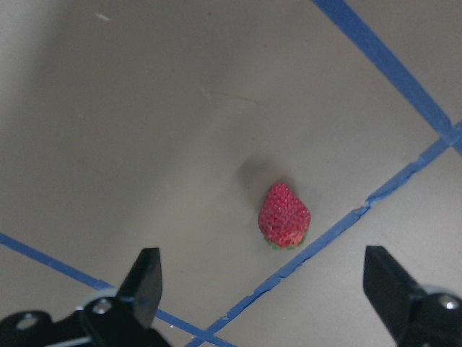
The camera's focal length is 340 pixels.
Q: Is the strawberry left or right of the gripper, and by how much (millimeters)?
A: right: 15
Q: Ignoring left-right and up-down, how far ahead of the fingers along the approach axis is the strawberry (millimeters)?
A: 37
